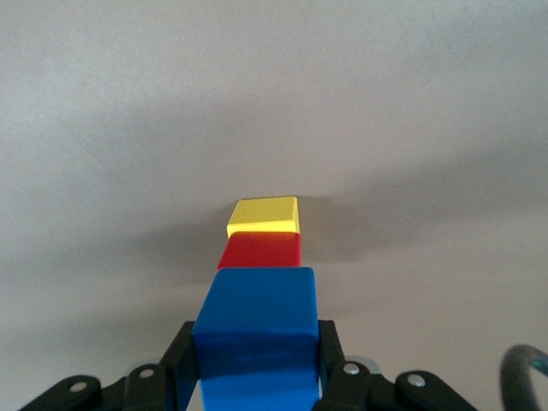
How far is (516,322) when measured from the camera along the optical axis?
0.317 metres

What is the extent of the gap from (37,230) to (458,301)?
392 mm

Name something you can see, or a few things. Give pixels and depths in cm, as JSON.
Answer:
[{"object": "yellow block", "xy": [262, 215], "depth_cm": 26.5}, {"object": "red block", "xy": [260, 252], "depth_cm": 22.5}, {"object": "blue block", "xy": [255, 340], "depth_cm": 13.3}]

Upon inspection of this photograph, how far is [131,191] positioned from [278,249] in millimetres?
151

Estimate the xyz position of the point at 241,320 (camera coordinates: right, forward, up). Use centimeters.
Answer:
(-1.3, 13.9, -4.6)

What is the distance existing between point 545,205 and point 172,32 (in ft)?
1.030

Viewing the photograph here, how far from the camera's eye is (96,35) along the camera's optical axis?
0.839 ft

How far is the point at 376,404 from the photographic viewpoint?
10.2 cm

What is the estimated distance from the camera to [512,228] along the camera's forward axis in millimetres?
283

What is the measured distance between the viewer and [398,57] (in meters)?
0.242

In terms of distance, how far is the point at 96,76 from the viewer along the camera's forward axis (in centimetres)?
26.7

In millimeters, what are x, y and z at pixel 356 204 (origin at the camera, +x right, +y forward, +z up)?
(68, 288, 1)

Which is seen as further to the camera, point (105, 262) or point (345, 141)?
point (105, 262)

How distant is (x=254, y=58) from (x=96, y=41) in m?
0.115

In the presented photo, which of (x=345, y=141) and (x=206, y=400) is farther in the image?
(x=345, y=141)

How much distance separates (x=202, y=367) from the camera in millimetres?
138

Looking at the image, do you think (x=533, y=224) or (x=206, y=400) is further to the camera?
(x=533, y=224)

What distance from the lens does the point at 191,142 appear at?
280 mm
